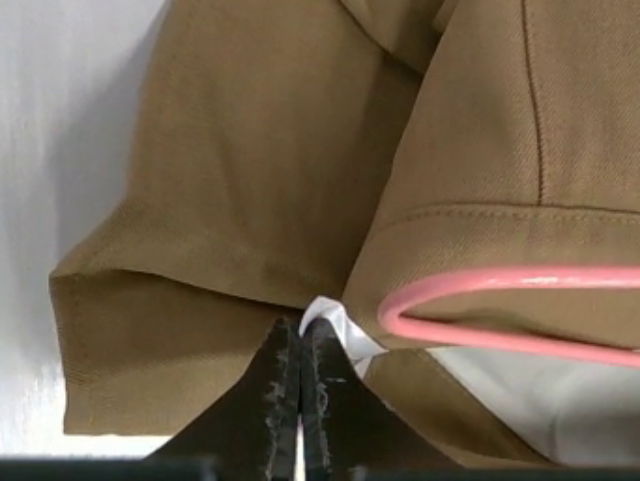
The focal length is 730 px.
Measure how far the tan-brown skirt at column 584, row 77 and the spot at column 322, row 25 are from each other. Give it in millimeters. Leave out the unit. Answer: 72
The spot at column 281, row 468 is it farther from camera than the spot at column 455, row 180? Yes or no? Answer: no
Please compute the straight-line distance between the spot at column 455, row 180 and the spot at column 459, row 146. Give it in millimeters. Leave out the unit. Answer: 8
Tell me how far into the scene the tan-brown skirt at column 584, row 77 sits, measured from the camera. Give it in millimeters. Leave out the unit. Answer: 147
distance from camera to the spot at column 612, row 45? Give it in millimeters. Leave out the unit. Answer: 147
the depth at the spot at column 322, row 25? Give it in millimeters. Leave out the unit. Answer: 190
What's the depth of the spot at column 459, row 146 in this frame? Give it in millimeters. Leave out the unit. Answer: 154
